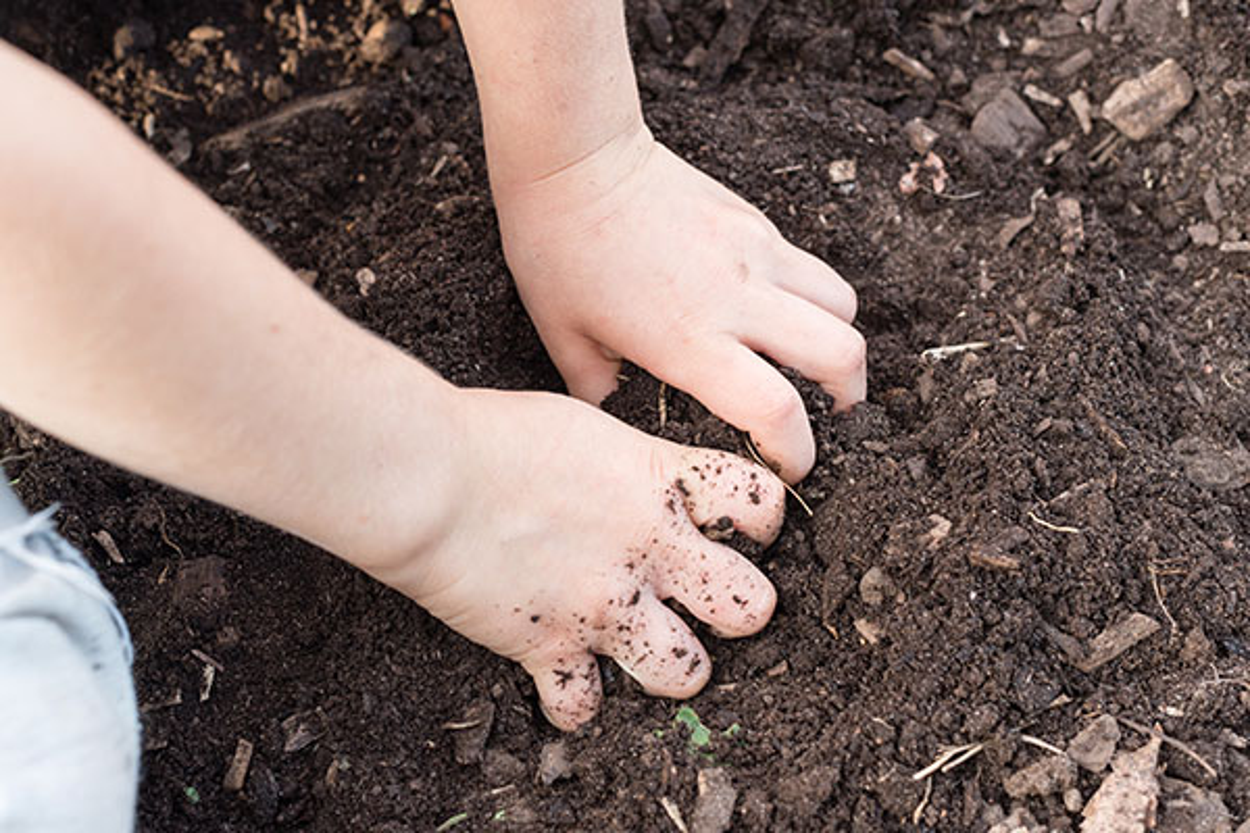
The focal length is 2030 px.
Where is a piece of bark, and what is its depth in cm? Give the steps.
Pixel: (1117, 640)
Edges: (1078, 667), (1153, 619)
Span in the image = sqrt((1153 - 1078)^2 + (667 - 619)^2) = 89 px
Physical span ≈ 1.7 cm
Distance from the camera = focal length * physical span / span in the image = 2030 * 1.7 / 89 = 38.8 cm
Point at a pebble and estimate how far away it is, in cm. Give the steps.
Pixel: (1148, 101)
Edges: (1113, 123), (1188, 76)
Span in the image = sqrt((1188 - 1113)^2 + (123 - 76)^2) = 89 px
Physical span ≈ 2.1 cm
Distance from the camera = focal length * physical span / span in the image = 2030 * 2.1 / 89 = 47.9 cm
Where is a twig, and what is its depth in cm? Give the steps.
Pixel: (288, 115)
Edges: (205, 146), (367, 88)
Span in the image = sqrt((367 - 205)^2 + (146 - 88)^2) = 172 px
Physical span ≈ 4.2 cm
Distance from the camera = focal length * physical span / span in the image = 2030 * 4.2 / 172 = 49.6 cm
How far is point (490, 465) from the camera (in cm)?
37.4
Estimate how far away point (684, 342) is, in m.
0.42
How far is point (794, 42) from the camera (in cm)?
49.8
